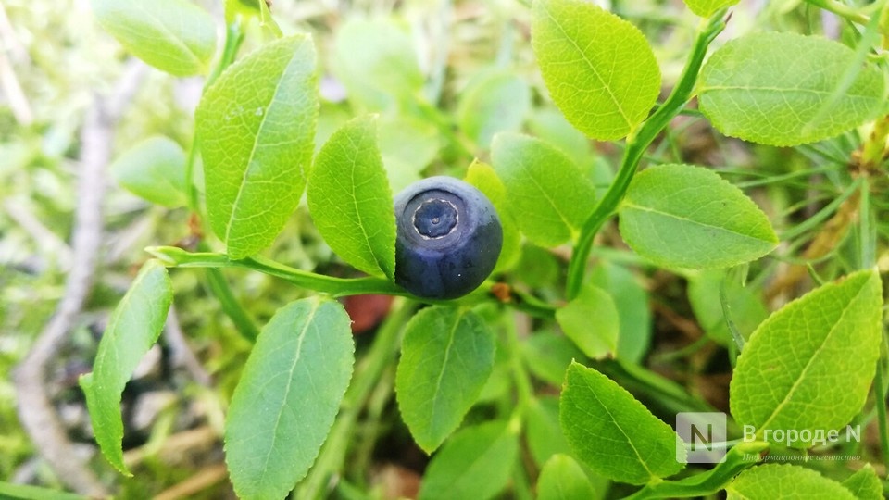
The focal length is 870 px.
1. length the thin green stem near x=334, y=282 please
3.1 cm
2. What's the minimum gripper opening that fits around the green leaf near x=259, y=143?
0.8 cm
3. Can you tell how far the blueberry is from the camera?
6.2 cm
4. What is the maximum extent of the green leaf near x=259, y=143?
1.5 cm
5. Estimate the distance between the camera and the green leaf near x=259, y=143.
5.8 cm
